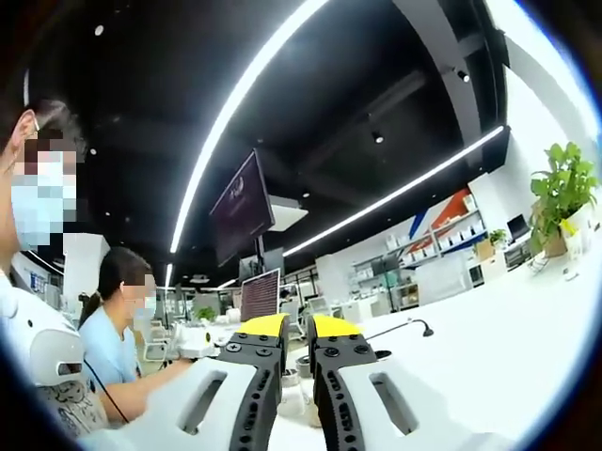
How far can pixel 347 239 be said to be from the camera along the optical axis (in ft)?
20.24

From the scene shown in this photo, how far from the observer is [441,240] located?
426.9 centimetres

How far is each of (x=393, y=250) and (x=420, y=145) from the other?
3.27 m

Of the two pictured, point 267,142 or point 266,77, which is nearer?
point 266,77

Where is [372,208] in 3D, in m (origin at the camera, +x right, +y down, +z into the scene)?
(1.599, -0.445, 4.164)

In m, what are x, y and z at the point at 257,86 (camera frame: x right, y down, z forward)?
(-0.514, -1.685, 1.884)

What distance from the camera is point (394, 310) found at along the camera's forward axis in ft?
13.27

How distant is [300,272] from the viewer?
6.40m

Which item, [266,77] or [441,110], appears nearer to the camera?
[266,77]

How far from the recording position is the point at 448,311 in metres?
0.61

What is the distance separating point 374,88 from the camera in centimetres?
203.0

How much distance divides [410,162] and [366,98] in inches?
74.89

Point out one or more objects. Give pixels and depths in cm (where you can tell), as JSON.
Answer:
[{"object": "seated person", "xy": [113, 338]}, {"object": "hanging screen", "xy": [243, 202], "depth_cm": 87.6}]

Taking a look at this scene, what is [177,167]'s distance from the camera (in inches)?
105.39

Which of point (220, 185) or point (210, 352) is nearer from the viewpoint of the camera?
point (210, 352)

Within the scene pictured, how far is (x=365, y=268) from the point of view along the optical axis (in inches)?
233.92

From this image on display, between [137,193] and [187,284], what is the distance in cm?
433.5

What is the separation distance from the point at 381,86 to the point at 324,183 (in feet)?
7.05
